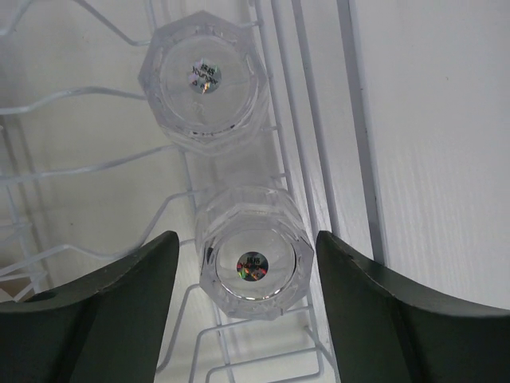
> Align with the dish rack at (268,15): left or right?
Confirmed: right.
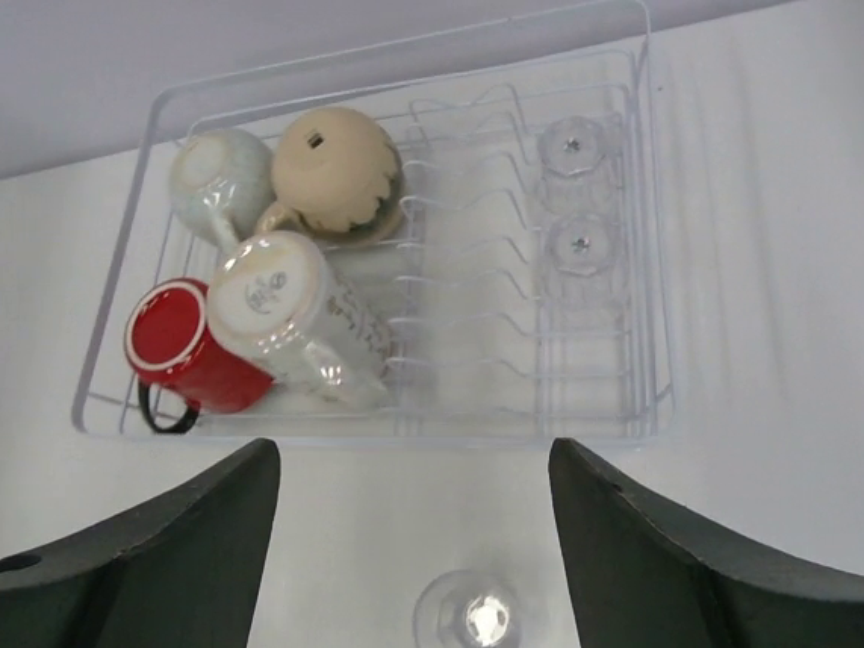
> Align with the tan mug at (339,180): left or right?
Confirmed: left.
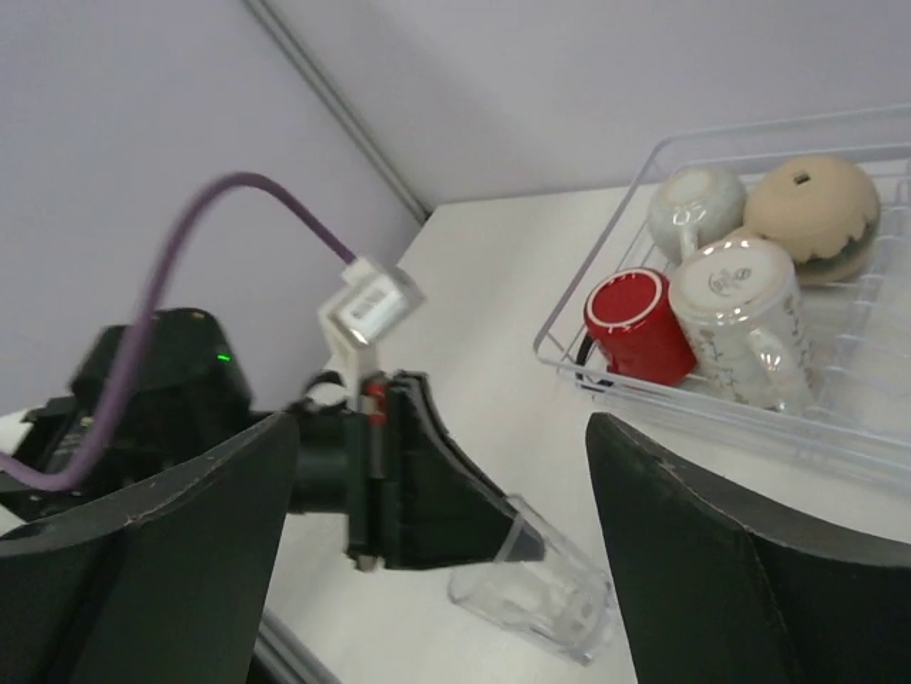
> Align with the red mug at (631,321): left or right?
Confirmed: right.
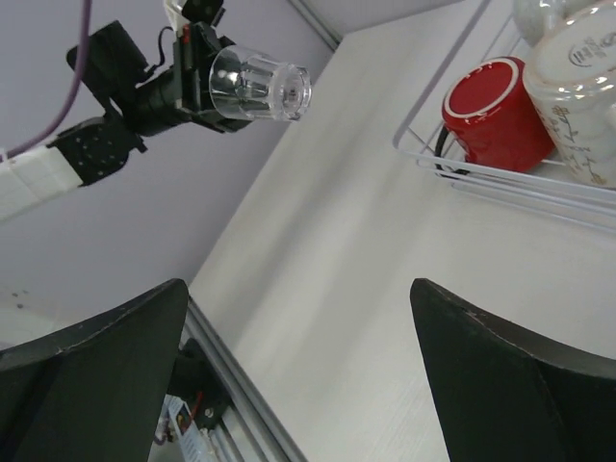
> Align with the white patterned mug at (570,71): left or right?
Confirmed: right.
